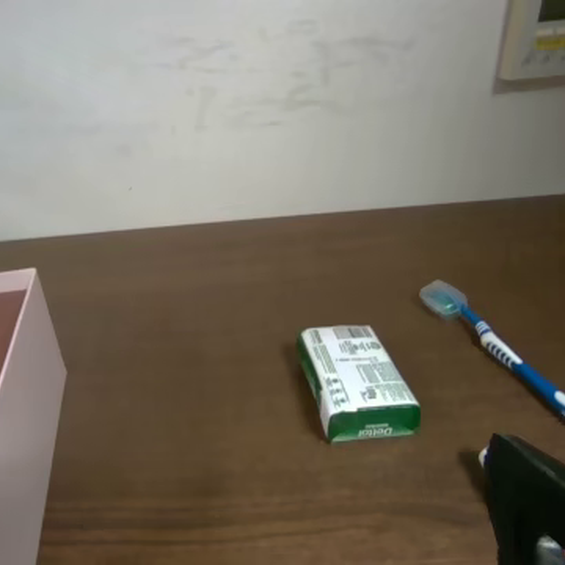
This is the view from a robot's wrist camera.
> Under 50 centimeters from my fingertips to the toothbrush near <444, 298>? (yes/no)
yes
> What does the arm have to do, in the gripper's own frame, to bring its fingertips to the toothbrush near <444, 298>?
18.8 centimeters to the right, then 11.7 centimeters down, then 30.6 centimeters forward
